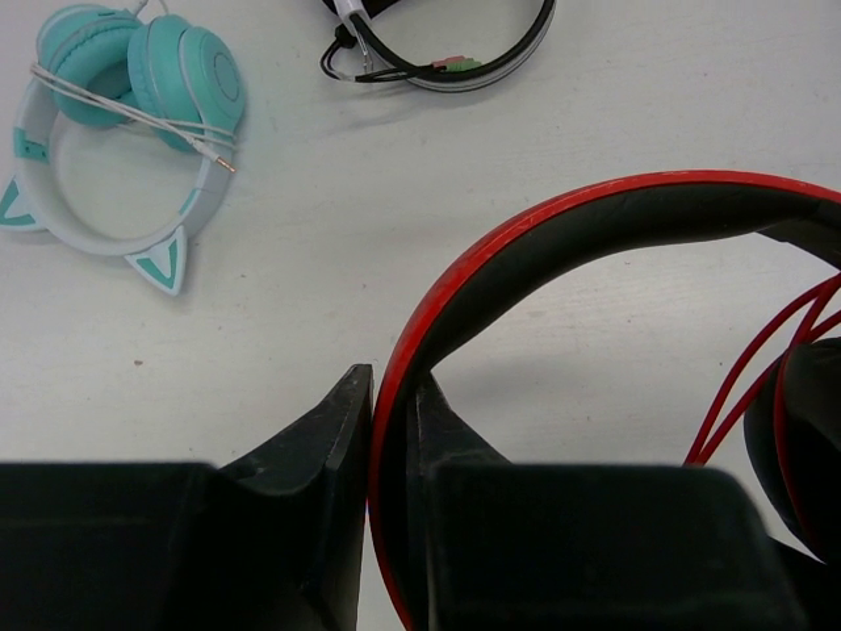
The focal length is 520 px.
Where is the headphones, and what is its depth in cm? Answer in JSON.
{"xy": [109, 69], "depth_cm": 36.2}
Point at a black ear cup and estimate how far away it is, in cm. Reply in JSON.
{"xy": [812, 367], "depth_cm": 13.8}
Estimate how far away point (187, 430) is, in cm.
38.2
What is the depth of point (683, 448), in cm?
33.5
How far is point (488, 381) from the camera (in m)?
0.357
